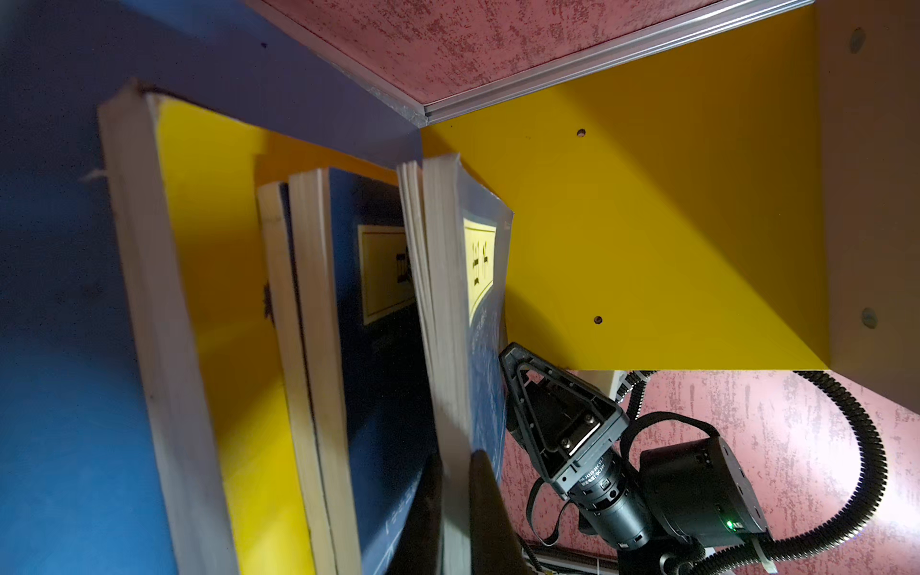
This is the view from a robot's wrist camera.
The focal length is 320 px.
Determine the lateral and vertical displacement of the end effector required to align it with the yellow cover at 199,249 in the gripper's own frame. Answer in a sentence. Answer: In the gripper's frame, pointing the fingers straight at the yellow cover at 199,249 calls for a shift of 63 mm left and 59 mm up.
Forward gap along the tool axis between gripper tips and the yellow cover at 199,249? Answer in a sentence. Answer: The forward offset of the yellow cover at 199,249 from the gripper's fingertips along the gripper's pointing direction is 15 mm.
